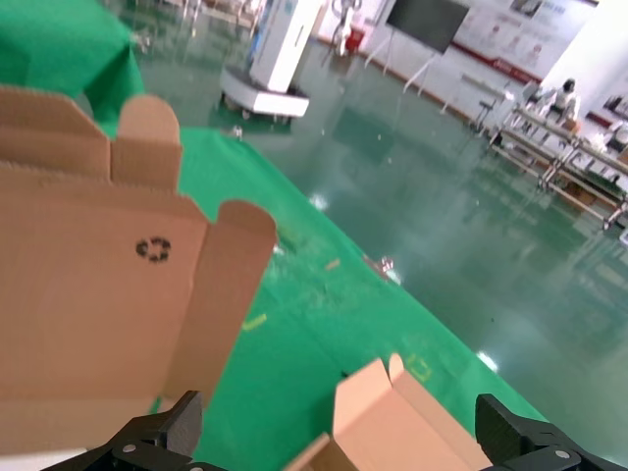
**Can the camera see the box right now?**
yes

